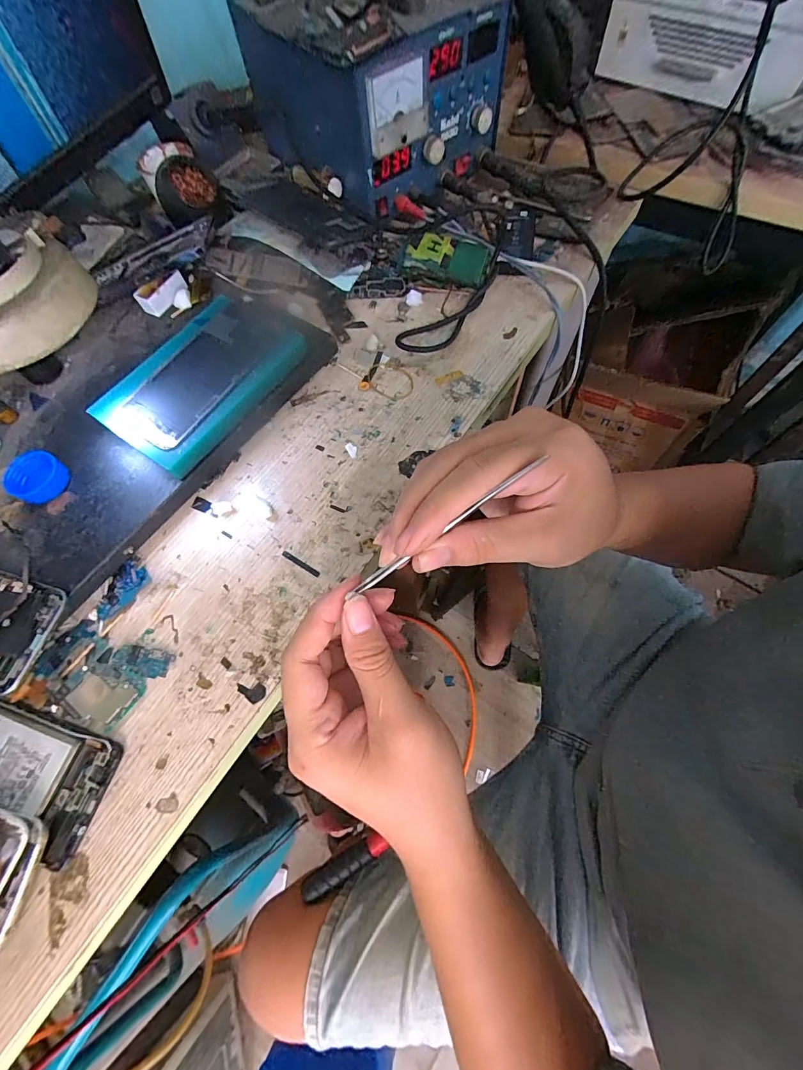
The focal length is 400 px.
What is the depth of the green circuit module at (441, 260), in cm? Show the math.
Edges: (404, 249), (486, 271)
Real span ≈ 8.5 cm
Span in the image = √((486 − 404)² + (271 − 249)²) = 85 px
Distance from the camera = focal length × real span ÷ span in the image = 400 × 8.5 ÷ 85 = 40.0 cm
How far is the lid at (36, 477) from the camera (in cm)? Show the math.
Edges: (2, 478), (70, 478)
Real span ≈ 5.5 cm
Span in the image = 70 − 2 = 68 px
Distance from the camera = focal length × real span ÷ span in the image = 400 × 5.5 ÷ 68 = 32.4 cm
